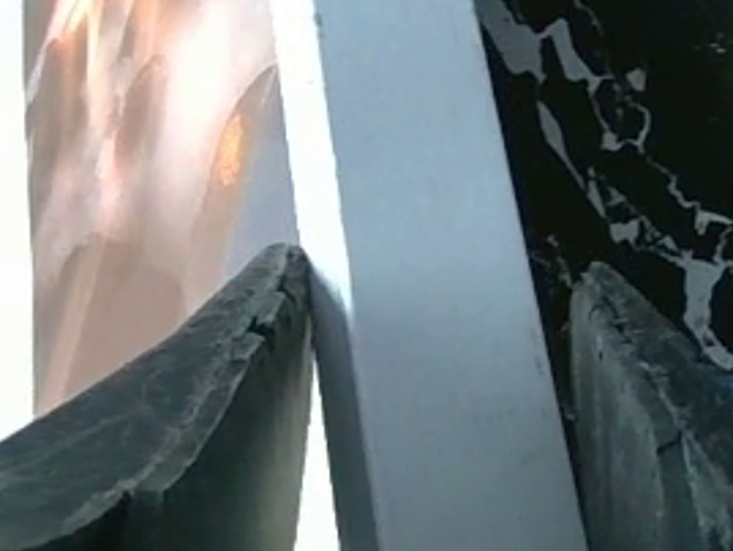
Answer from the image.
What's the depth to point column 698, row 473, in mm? 82
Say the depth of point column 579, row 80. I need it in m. 0.223
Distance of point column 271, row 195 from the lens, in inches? 7.9
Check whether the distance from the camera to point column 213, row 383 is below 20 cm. Yep.
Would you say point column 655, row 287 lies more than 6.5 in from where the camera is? Yep.
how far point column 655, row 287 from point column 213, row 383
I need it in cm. 12.8
